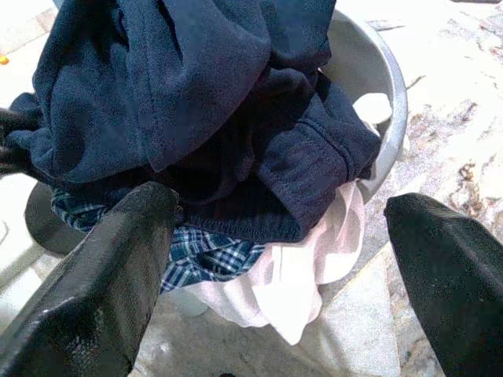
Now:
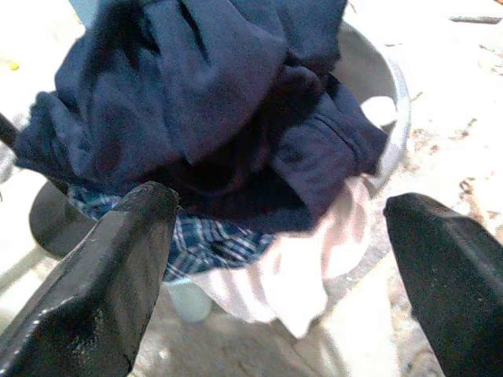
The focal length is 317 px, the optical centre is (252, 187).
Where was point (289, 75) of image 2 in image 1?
[274, 78]
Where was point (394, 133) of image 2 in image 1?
[389, 131]
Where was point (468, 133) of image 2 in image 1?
[467, 119]
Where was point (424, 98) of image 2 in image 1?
[424, 83]
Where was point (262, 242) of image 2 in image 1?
[253, 252]
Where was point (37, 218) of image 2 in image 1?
[33, 216]
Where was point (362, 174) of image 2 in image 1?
[356, 179]
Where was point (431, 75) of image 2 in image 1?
[430, 59]
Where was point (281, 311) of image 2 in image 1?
[274, 319]
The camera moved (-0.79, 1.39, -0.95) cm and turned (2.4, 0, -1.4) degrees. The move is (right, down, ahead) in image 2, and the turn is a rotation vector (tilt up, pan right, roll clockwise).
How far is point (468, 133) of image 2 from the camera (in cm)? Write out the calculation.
Match in image 1: (467, 119)
Lens distortion: small
Corrected for the turn = (467, 119) rotated by (-2.4, 0, 1.4) degrees = (467, 138)
Parallax in y = 138 − 133 = 5 px, too small to triangulate
Depth by eye ≈ 98.0 cm
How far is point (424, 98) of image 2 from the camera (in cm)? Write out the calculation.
Match in image 1: (424, 83)
Lens distortion: small
Corrected for the turn = (424, 83) rotated by (-2.4, 0, 1.4) degrees = (424, 102)
Parallax in y = 102 − 98 = 4 px, too small to triangulate
Depth by eye ≈ 105.4 cm
